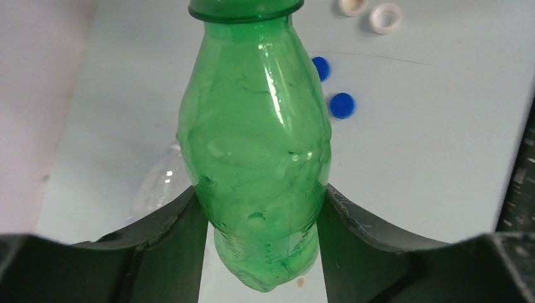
### Someone says the white bottle cap at (385, 15) is nearer to the camera than the green bottle at (253, 135). Are they right?
[a] yes
[b] no
b

### If the robot visits the green bottle at (253, 135) first and then the blue cap at (342, 105), which way does it travel between them, right or left?
[a] left
[b] right
b

### To push the white bottle cap at (385, 15) off the farther of the photo's left and right edges, which side of it do I poke, right or left?
[a] left
[b] right
b

### If the white bottle cap at (385, 15) is struck on the side facing toward the green bottle at (253, 135), which way does it get knocked from the camera's view, right or left?
[a] left
[b] right
b

### If a loop walks image rows from top to bottom, which of the green bottle at (253, 135) or the white bottle cap at (385, 15) does it hit last?
[a] the white bottle cap
[b] the green bottle
b

### Measuring in pixels up from the bottom edge of the photo, is the green bottle at (253, 135) at a greater height than the white bottle cap at (385, 15)?
[a] yes
[b] no
b

